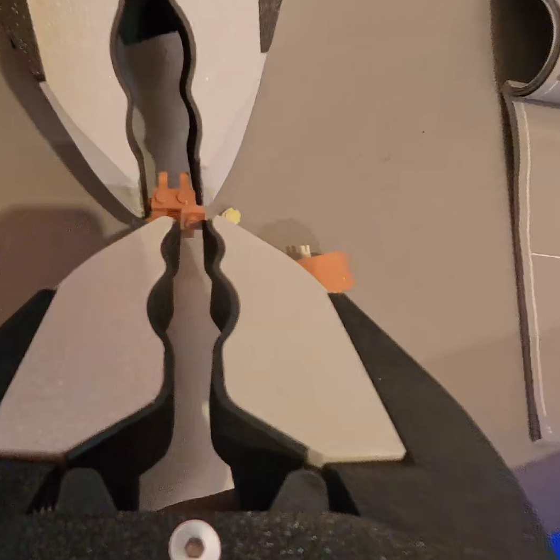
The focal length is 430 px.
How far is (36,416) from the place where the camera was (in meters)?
0.063

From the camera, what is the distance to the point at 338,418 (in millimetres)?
74

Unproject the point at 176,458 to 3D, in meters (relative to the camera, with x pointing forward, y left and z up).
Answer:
(0.184, 0.047, -0.077)

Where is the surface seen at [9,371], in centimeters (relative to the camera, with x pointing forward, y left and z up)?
(6.8, 4.8, -1.6)

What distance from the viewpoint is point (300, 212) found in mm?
221

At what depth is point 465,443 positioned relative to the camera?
75 millimetres

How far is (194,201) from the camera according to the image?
152 mm

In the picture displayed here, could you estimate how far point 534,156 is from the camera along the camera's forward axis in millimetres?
269

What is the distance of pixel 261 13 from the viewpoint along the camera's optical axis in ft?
0.415

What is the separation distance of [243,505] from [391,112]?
0.695 ft

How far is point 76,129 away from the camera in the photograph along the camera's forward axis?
124mm

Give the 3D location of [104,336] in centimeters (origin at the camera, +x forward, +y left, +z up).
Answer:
(7.9, 3.5, -1.1)

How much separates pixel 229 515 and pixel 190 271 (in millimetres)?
151

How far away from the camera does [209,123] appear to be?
0.445 ft

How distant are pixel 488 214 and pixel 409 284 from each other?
2.54 inches
